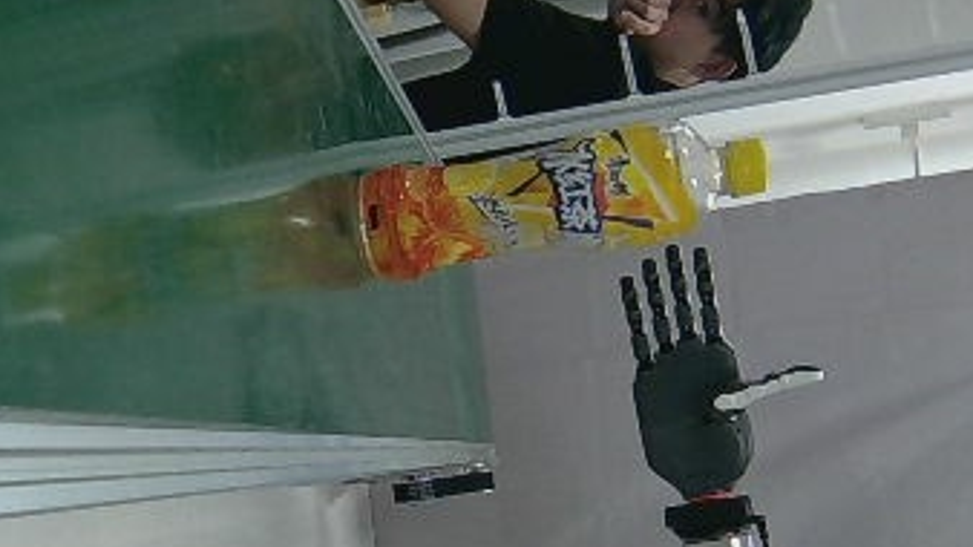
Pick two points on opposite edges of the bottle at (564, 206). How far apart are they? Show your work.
True size ≈ 6.3 cm
Edge pixels: (557, 147), (570, 246)
Size in the image = sqrt((570 - 557)^2 + (246 - 147)^2) = 100 px
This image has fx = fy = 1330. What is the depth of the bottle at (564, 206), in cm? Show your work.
Distance = focal length * true size / size in the image = 1330 * 6.3 / 100 = 83.8 cm
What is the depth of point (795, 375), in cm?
134.6
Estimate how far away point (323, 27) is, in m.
0.688
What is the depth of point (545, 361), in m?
1.754
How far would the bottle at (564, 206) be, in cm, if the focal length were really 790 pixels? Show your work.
Distance = focal length * true size / size in the image = 790 * 6.3 / 100 = 49.8 cm
